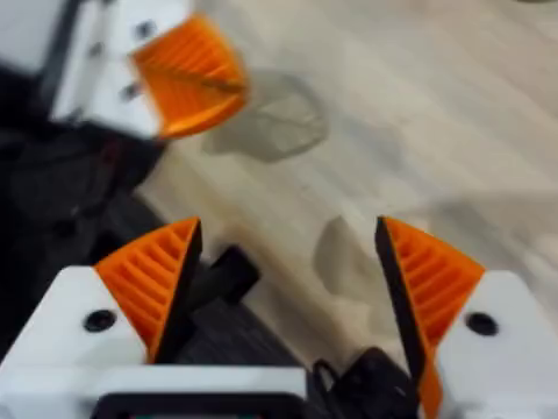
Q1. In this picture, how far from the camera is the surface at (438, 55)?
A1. approx. 366 mm

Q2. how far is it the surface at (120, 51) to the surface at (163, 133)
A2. approx. 57 mm

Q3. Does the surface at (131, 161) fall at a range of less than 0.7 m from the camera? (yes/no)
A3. yes

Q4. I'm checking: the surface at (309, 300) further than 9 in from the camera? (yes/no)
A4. yes

